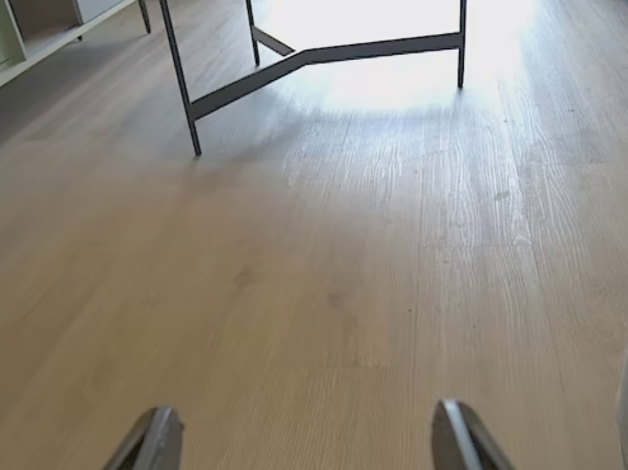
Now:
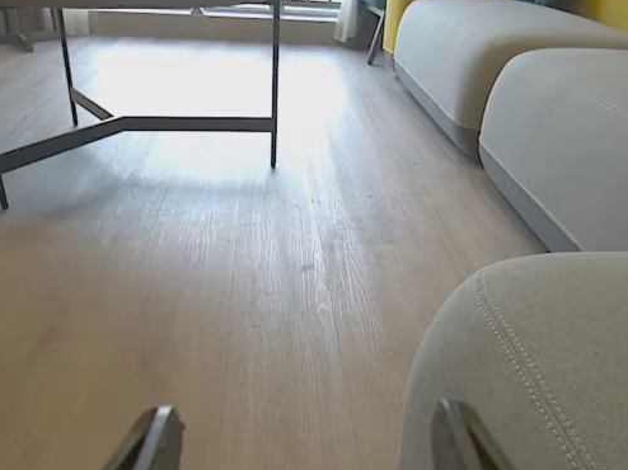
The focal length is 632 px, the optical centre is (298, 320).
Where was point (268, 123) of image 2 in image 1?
[455, 39]
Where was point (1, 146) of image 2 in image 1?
[193, 93]
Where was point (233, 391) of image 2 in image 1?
[426, 328]
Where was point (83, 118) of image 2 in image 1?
[265, 57]
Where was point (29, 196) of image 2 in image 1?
[220, 141]
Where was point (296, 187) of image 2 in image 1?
[487, 107]
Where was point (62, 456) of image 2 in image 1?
[265, 389]
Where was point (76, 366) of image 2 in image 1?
[272, 303]
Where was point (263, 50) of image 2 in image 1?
out of view
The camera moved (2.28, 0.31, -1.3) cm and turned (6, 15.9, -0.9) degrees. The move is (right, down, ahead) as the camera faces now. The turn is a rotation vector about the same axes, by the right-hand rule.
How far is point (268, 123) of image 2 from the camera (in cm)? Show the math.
Match in image 1: (455, 39)
Lens distortion: small
With the camera's turn undone = (455, 39) rotated by (-6, -15.9, 0.9) degrees = (277, 123)
Shift in x = 277 - 268 = 9 px, too small to triangulate
Estimated depth ≈ 164.1 cm
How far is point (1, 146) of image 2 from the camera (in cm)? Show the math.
Match in image 1: (193, 93)
Lens distortion: small
With the camera's turn undone = (193, 93) rotated by (-6, -15.9, 0.9) degrees = (9, 146)
Shift in x = 9 - 1 = 8 px, too small to triangulate
Estimated depth ≈ 175.4 cm
